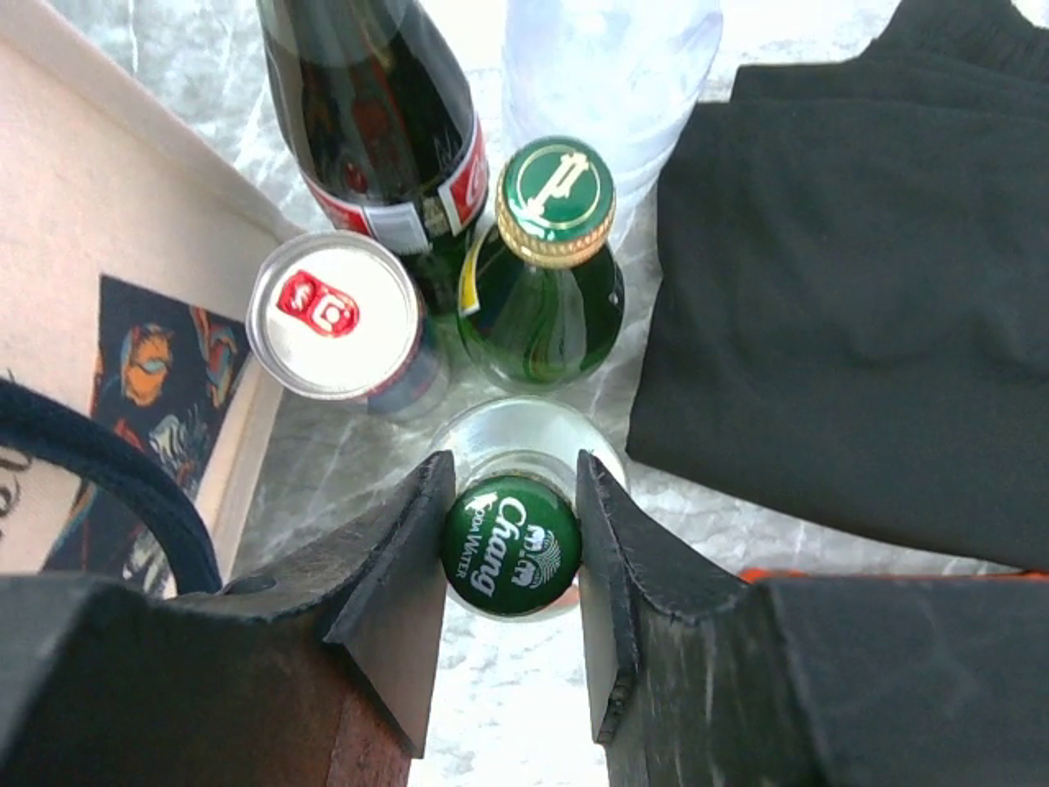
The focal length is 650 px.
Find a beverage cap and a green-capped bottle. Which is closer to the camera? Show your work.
Beverage cap: pixel (554, 195), depth ≈ 14.4 cm
Green-capped bottle: pixel (541, 286), depth ≈ 19.0 cm
Comparison: 14.4 < 19.0
Closer to the camera: beverage cap
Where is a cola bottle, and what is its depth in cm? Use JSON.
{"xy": [381, 127], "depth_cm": 16.0}
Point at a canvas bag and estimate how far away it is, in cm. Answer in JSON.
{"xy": [136, 238], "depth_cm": 18.4}
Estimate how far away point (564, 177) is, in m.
0.144
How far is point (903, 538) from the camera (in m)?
0.314
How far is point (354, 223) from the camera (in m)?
0.196
